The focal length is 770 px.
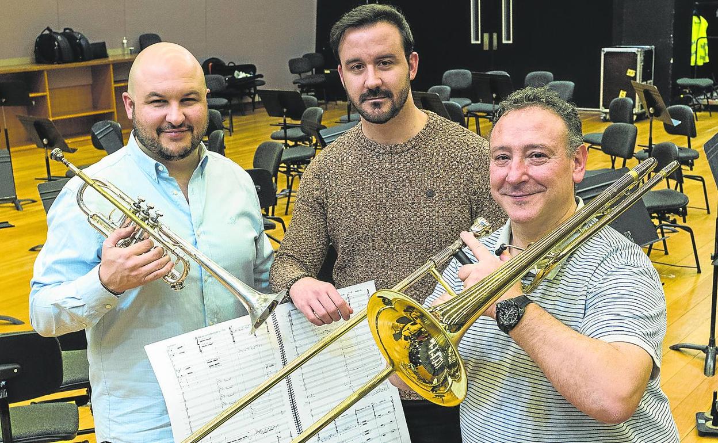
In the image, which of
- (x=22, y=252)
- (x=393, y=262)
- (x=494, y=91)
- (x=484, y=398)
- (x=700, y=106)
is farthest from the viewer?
(x=700, y=106)

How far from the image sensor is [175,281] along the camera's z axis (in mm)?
2148

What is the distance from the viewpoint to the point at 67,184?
2225 mm

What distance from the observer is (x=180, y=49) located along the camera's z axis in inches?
91.1

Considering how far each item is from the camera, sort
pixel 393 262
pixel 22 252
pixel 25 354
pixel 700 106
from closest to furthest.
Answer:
pixel 393 262 < pixel 25 354 < pixel 22 252 < pixel 700 106

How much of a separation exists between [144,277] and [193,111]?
1.76 feet

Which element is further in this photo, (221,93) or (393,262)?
(221,93)

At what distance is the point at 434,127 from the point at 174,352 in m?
1.09

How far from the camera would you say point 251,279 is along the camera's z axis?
2.47 meters

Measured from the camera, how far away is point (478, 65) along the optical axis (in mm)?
16828

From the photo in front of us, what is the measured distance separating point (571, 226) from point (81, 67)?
13289 mm

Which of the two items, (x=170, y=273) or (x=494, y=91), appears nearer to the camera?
(x=170, y=273)

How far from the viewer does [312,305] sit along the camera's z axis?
2229 millimetres

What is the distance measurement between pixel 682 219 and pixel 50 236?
7.56m

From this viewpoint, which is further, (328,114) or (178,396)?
(328,114)

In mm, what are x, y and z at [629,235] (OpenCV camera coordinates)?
(1156, 58, 3312)

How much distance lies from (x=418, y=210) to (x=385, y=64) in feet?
1.56

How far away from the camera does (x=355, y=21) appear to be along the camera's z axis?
96.3 inches

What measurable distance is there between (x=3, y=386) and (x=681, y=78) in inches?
588

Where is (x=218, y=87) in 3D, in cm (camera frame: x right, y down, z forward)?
(-242, -231, 1338)

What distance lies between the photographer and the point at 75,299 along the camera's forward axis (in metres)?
2.07

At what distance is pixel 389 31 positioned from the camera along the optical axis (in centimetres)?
246

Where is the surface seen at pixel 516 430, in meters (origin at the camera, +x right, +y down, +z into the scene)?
(0.38, 0.50, 1.84)
